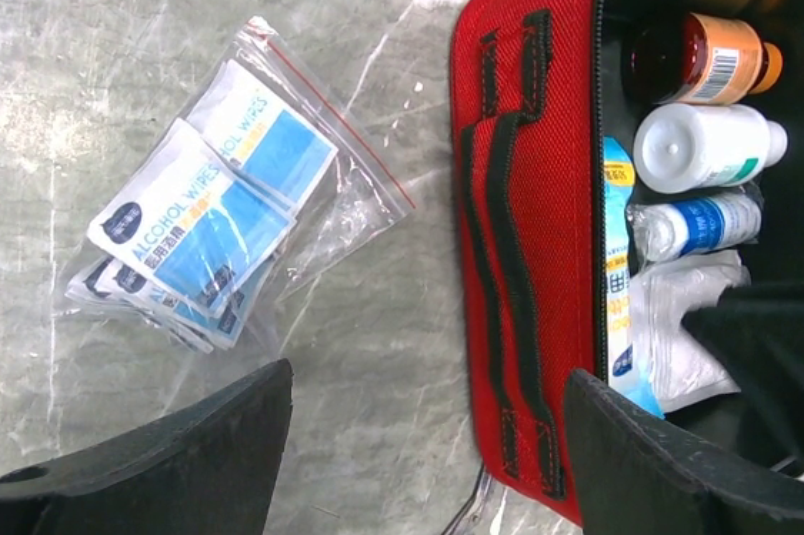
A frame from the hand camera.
1. Ranked by vertical place in the image, with rank 1 nearest the top edge, which of the white bottle at [700, 141] or the blue-labelled bottle at [693, 227] has the higher-numbered rank?
Options: the white bottle | the blue-labelled bottle
the blue-labelled bottle
2. Would the blue-labelled bottle at [693, 227] be on the left or right hand side of a person looking over the camera's shoulder?
Options: right | left
right
3. In a top-to-bottom list of what's in the photo, would the orange bottle at [707, 57] be placed ahead of the white bottle at [700, 141]?
Options: yes | no
yes
